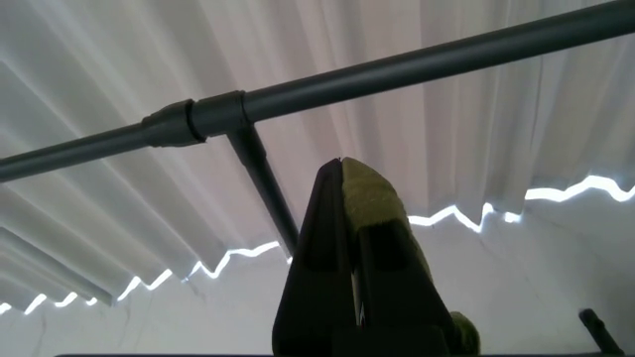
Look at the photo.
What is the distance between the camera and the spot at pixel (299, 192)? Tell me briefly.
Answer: Approximately 4.3 ft.
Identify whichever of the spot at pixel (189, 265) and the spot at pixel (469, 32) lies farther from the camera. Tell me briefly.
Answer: The spot at pixel (189, 265) lies farther out.
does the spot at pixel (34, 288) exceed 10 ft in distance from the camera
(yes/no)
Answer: No
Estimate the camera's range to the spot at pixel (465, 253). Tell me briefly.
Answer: Depth: 4.2 ft.
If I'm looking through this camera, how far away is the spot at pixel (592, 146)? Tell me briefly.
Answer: I'd say 3.8 ft.
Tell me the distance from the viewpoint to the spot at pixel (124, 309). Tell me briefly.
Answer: The camera is 4.8 ft from the spot at pixel (124, 309).
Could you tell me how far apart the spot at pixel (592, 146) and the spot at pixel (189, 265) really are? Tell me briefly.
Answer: Around 5.6 ft.
